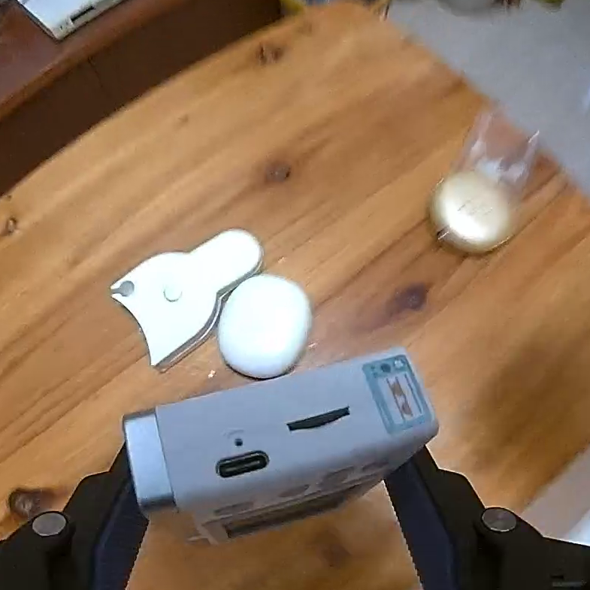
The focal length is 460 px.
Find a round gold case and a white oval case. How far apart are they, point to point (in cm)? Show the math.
Round gold case: at (472, 213), depth ~ 24.7 cm
White oval case: at (265, 324), depth ~ 23.2 cm
Gap in the image plane ~ 13.6 cm
Depth gap = 24.7 - 23.2 = 1.5 cm
Straight-line distance = sqrt(gap in the image plane**2 + depth gap**2) = sqrt(13.6**2 + 1.5**2) = 13.7 cm
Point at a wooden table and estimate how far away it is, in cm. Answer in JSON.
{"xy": [119, 187], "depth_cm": 28.4}
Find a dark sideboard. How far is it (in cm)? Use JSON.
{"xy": [89, 59], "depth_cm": 75.6}
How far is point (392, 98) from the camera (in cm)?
29.5
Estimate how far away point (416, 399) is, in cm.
8.0
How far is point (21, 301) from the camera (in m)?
0.27
